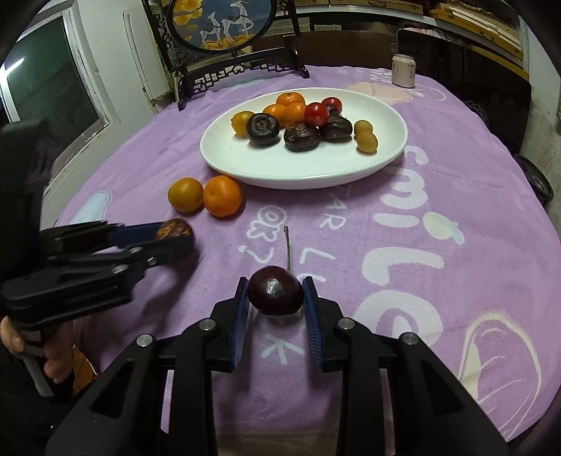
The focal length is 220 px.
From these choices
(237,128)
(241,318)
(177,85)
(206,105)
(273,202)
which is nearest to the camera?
(241,318)

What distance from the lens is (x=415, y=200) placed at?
0.171m

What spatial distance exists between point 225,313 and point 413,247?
0.469 ft

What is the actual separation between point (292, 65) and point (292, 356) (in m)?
0.717

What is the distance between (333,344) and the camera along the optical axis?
70 millimetres

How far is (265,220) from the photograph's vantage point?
190 millimetres

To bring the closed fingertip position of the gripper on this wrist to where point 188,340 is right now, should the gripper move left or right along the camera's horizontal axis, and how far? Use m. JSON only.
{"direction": "left", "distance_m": 0.034}

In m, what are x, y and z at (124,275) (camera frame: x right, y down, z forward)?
(-0.080, 0.024, 0.090)

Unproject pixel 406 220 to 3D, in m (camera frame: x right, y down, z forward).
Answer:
(0.110, -0.008, 0.162)

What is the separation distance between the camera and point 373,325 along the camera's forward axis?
0.390ft

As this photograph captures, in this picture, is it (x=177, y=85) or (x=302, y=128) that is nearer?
(x=302, y=128)

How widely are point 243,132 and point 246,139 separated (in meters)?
0.011

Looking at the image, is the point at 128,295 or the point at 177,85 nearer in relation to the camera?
the point at 128,295

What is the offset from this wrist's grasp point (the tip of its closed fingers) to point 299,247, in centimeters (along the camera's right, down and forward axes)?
(1.5, -2.2, 3.8)

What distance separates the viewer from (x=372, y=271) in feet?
0.468

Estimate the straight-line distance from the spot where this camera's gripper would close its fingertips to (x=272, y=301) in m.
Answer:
0.024

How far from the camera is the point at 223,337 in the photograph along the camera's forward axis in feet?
0.244

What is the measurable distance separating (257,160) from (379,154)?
138 millimetres

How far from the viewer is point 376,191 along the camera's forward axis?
18.9cm

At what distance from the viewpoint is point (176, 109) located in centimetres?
52.1

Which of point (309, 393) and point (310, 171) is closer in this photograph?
point (309, 393)

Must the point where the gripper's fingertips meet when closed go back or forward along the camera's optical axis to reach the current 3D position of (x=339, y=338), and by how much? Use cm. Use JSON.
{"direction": "back", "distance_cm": 5.6}

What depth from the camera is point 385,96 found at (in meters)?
0.339

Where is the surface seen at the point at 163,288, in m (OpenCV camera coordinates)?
(-0.096, 0.050, 0.159)

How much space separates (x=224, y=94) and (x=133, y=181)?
38.6cm

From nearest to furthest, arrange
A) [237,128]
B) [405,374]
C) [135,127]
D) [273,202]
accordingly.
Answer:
[405,374] → [273,202] → [237,128] → [135,127]
